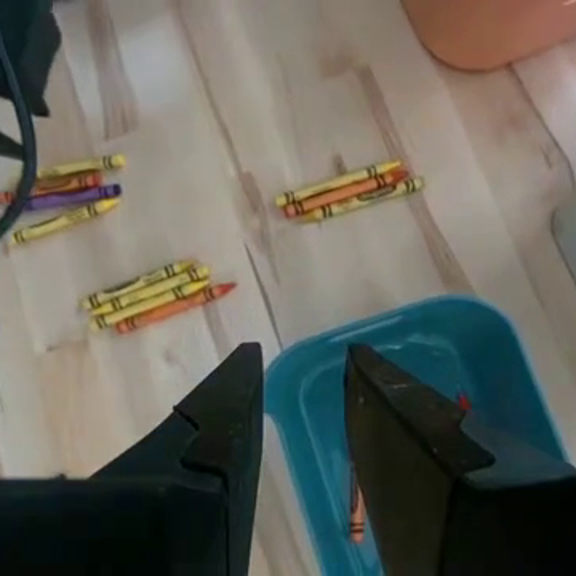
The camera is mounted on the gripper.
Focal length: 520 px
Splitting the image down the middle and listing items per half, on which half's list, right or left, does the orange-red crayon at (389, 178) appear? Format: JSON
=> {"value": "right"}
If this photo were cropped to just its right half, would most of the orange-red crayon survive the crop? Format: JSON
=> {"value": "yes"}
